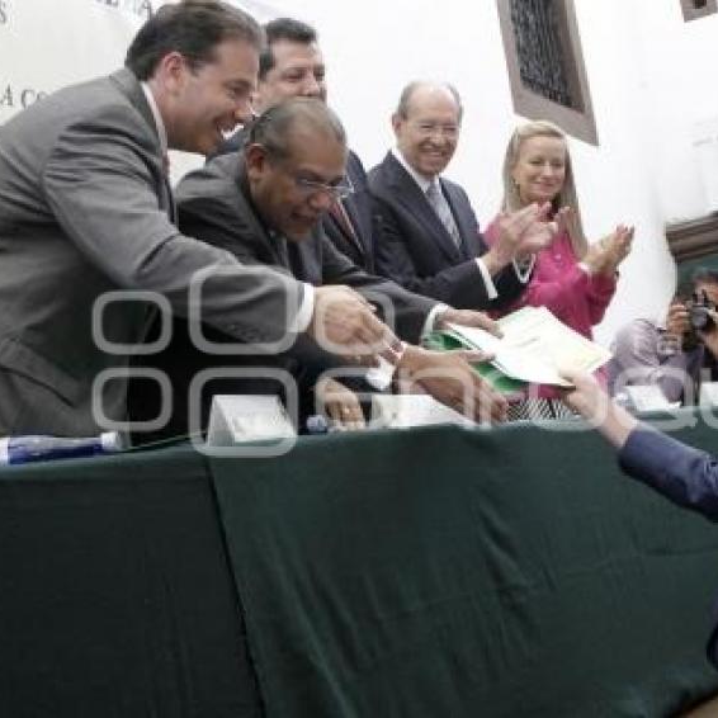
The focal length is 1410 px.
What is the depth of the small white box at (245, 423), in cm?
222.1
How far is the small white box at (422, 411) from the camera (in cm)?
275.2
